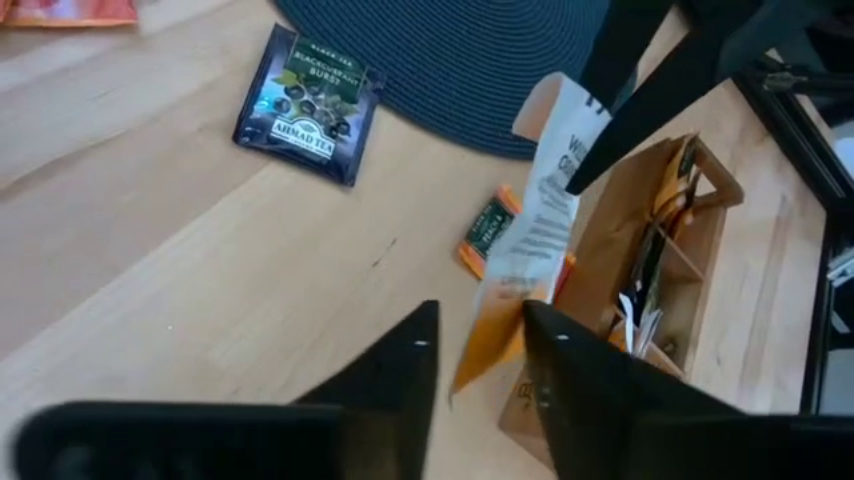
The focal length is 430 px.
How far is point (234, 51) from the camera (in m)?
0.223
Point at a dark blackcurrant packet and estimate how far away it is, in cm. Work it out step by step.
Location: (310, 106)
Edges: (253, 83), (369, 127)
Size in the image = sqrt((369 - 253)^2 + (127 - 83)^2) = 124 px
Actual size ≈ 6.4 cm
Depth = focal length * actual size / size in the image = 430 * 6.4 / 124 = 22.2 cm
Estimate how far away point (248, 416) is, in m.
0.035
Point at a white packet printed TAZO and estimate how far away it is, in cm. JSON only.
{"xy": [562, 119], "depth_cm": 9.6}
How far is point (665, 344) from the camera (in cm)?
28.5
